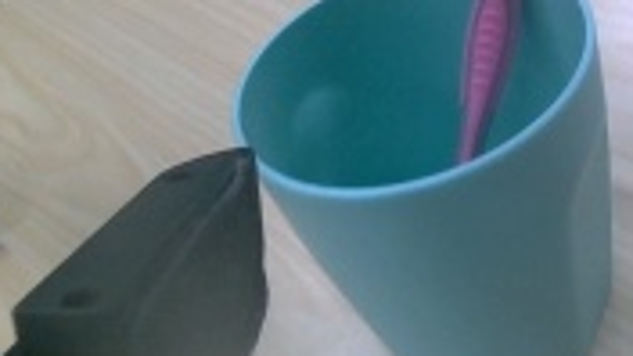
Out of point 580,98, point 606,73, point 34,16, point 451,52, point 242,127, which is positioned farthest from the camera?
point 34,16

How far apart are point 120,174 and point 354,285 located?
0.676ft

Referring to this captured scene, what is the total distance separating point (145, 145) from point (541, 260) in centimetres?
24.6

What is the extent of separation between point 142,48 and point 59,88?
0.154 ft

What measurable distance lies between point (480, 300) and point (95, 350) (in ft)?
0.408

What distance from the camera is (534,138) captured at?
14.9cm

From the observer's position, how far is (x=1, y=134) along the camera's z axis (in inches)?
17.17

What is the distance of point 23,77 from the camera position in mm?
476

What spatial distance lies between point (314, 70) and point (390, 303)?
6.8cm

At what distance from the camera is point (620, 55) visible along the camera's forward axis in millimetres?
305

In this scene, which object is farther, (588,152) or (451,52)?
(451,52)

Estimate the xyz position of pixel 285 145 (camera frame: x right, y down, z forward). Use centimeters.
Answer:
(-0.7, -0.8, 20.8)

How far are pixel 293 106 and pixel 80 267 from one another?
0.465ft

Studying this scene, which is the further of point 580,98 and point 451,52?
point 451,52

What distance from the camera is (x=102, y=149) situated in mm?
393

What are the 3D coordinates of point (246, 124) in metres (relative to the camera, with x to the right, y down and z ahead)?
(-0.015, -0.013, 0.188)

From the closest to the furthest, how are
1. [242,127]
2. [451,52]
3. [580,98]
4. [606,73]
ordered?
[580,98], [242,127], [451,52], [606,73]

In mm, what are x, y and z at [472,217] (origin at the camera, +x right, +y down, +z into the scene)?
(32, 8, 157)

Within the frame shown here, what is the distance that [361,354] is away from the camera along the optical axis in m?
0.252

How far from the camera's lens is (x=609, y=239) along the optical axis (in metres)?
0.212

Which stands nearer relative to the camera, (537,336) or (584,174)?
(584,174)

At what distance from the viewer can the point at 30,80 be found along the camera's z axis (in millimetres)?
468

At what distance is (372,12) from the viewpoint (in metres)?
0.217
